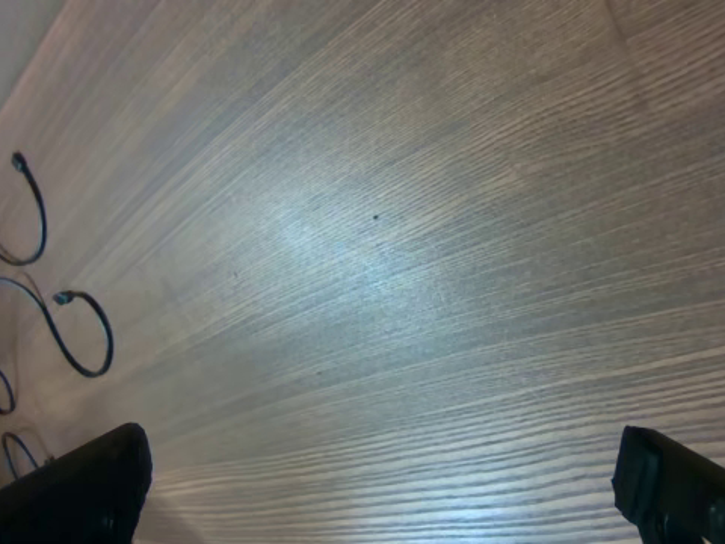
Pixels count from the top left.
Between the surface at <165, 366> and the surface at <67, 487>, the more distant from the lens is the surface at <165, 366>.
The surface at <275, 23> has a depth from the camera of 0.37 m.
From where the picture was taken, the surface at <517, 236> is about 0.29 m away.
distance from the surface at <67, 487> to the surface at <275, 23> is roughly 0.37 m
